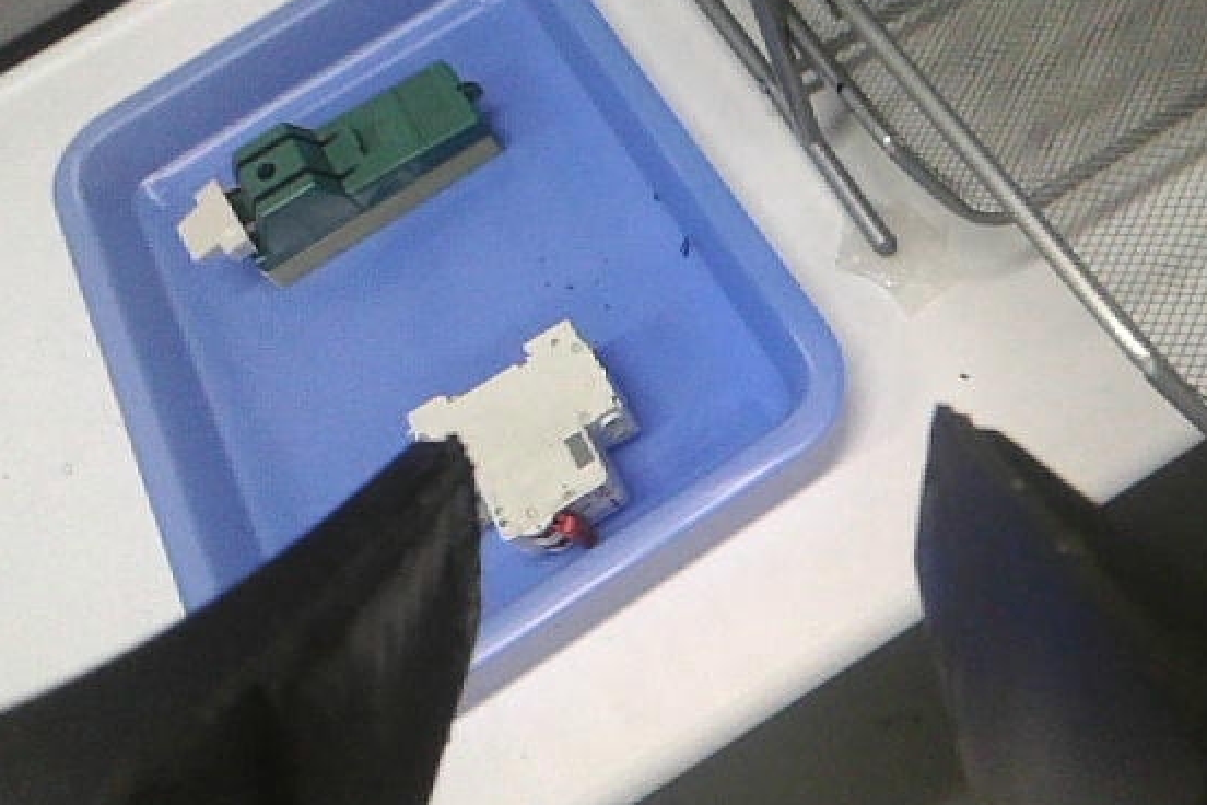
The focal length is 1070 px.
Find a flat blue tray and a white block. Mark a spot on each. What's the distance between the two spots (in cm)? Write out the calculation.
Flat blue tray: at (794, 357), depth ≈ 40.6 cm
White block: at (532, 432), depth ≈ 39.6 cm
Gap in the image plane ≈ 10.1 cm
Depth gap = 40.6 − 39.6 = 1.0 cm
Straight-line distance = √(gap in the image plane² + depth gap²) = √(10.1² + 1.0²) = 10.1 cm
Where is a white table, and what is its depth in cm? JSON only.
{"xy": [718, 600], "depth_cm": 39.3}
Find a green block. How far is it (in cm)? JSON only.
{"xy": [357, 171], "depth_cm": 47.0}
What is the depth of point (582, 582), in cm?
37.6
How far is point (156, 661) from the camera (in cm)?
7.1
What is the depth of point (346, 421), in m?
0.455
